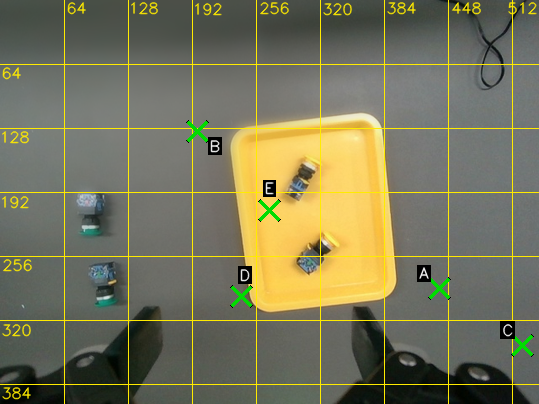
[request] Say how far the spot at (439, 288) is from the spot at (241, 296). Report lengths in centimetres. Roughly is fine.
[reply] roughly 37 centimeters
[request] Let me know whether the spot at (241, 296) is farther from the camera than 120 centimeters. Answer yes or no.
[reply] no
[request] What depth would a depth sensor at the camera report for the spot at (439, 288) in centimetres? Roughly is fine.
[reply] roughly 61 centimeters
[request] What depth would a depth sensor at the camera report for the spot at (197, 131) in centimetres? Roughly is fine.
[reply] roughly 60 centimeters
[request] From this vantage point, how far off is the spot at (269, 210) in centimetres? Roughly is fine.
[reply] roughly 60 centimeters
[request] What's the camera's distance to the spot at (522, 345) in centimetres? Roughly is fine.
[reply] roughly 61 centimeters
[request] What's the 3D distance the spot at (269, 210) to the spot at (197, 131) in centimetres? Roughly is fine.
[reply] roughly 20 centimeters
